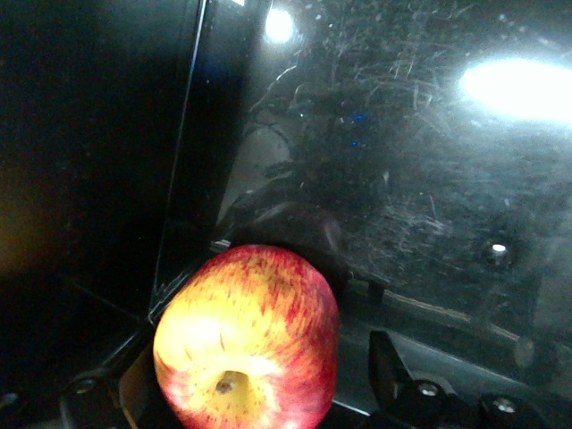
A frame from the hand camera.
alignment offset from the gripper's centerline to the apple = left 0 cm; up 3 cm
